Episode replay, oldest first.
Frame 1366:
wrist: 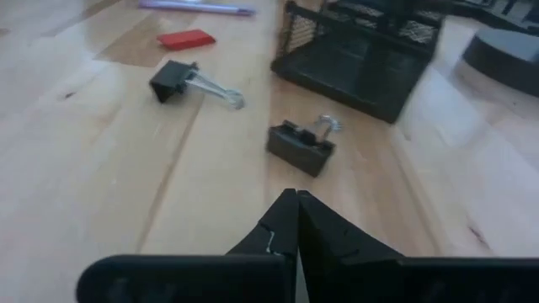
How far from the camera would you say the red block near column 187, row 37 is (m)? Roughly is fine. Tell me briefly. It's roughly 0.24 m from the lens.
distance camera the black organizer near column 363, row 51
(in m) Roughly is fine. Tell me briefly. Looks like 0.28 m.
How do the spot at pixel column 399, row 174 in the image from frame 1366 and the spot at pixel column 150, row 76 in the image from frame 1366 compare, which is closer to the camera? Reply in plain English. the spot at pixel column 399, row 174 in the image from frame 1366
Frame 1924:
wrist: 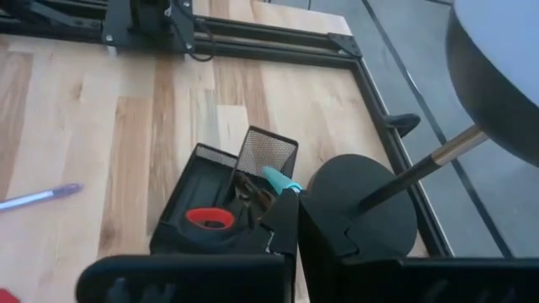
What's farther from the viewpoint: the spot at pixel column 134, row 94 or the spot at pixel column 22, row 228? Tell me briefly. Farther: the spot at pixel column 134, row 94
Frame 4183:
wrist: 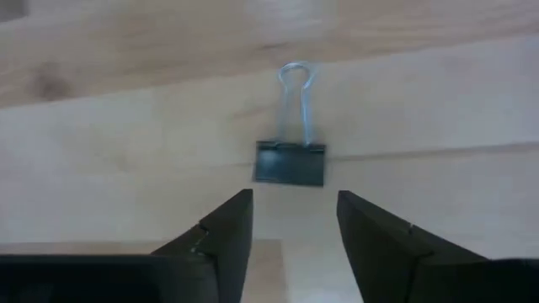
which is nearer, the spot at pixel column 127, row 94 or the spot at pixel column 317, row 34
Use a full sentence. The spot at pixel column 317, row 34 is nearer the lens.
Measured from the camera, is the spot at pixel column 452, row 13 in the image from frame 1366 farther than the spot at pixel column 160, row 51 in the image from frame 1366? yep
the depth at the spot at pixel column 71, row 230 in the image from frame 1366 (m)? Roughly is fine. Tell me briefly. Depth: 0.10 m.
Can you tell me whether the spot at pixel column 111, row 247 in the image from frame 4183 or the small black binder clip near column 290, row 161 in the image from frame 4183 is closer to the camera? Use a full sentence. The small black binder clip near column 290, row 161 in the image from frame 4183 sits closer.
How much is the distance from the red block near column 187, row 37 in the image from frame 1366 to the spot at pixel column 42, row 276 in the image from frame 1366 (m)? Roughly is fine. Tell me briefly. approx 0.21 m
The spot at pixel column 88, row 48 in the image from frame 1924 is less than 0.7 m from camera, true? yep
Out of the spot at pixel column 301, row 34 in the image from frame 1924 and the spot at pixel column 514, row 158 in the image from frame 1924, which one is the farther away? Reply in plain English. The spot at pixel column 514, row 158 in the image from frame 1924, I'd say.
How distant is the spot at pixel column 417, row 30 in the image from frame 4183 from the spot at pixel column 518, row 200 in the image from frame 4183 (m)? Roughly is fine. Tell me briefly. The distance is about 0.09 m.
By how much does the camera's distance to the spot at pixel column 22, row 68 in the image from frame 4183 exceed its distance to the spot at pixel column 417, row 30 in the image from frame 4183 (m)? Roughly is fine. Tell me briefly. 0.04 m, approximately.
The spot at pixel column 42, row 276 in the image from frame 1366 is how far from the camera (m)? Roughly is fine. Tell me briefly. 0.09 m, roughly.
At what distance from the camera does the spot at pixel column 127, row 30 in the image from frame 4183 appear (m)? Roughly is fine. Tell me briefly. About 0.14 m from the camera.
